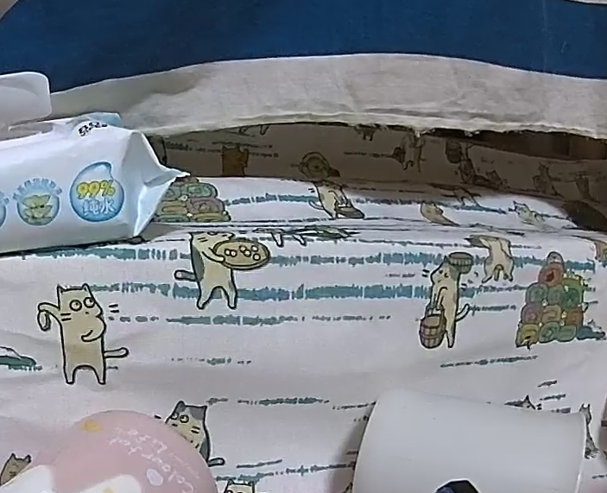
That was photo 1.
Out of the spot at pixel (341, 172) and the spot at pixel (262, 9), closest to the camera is the spot at pixel (262, 9).
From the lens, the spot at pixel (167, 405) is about 25.5cm away.
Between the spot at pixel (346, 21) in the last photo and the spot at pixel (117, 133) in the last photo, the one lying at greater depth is the spot at pixel (346, 21) in the last photo.
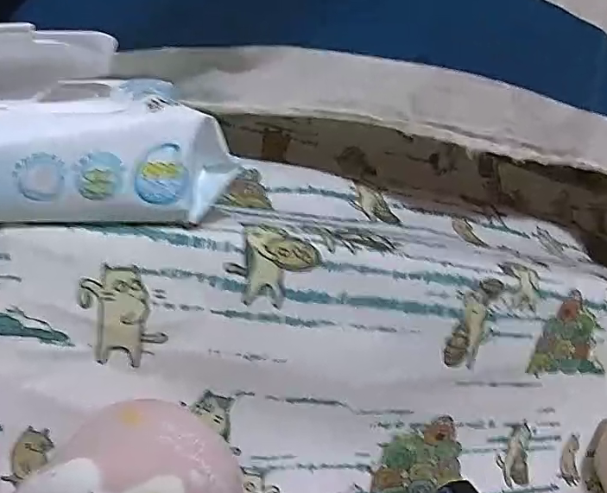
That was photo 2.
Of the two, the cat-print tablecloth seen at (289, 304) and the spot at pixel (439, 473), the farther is the spot at pixel (439, 473).
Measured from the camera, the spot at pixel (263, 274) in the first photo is 26.0cm away.
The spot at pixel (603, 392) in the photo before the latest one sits 37.5cm from the camera.
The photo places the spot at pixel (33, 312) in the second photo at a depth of 21.7cm.
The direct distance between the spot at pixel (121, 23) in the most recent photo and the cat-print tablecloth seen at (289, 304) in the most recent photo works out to 17.9cm.
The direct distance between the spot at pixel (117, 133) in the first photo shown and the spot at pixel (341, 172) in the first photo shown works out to 24.5cm.
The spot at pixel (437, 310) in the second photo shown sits 29.3cm from the camera.
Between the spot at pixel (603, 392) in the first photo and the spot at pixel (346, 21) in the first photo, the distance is 33.7cm.
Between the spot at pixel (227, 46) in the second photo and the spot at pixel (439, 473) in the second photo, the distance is 30.4cm.
